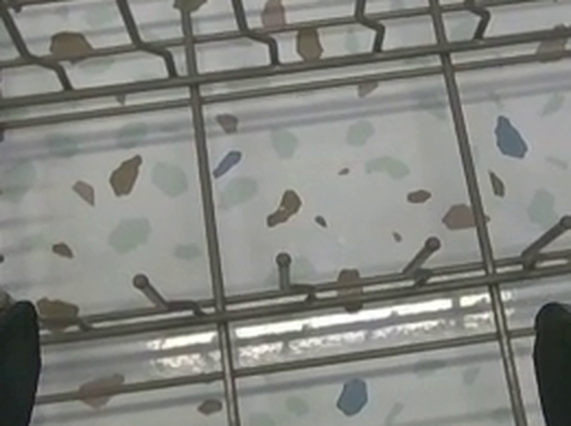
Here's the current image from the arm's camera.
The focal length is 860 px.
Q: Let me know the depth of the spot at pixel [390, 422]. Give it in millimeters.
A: 362 millimetres.
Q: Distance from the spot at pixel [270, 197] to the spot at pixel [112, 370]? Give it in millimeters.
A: 102 millimetres.
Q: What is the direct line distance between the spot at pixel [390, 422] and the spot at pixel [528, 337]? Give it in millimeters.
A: 70 millimetres.
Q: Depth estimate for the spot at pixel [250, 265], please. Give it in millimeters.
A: 381 millimetres.
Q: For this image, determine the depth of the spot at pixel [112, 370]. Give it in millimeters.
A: 368 millimetres.
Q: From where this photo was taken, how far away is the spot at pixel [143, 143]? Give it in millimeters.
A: 396 millimetres.
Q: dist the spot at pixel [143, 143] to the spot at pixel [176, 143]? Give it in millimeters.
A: 15 millimetres.
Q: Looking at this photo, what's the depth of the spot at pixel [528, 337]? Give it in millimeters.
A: 371 millimetres.
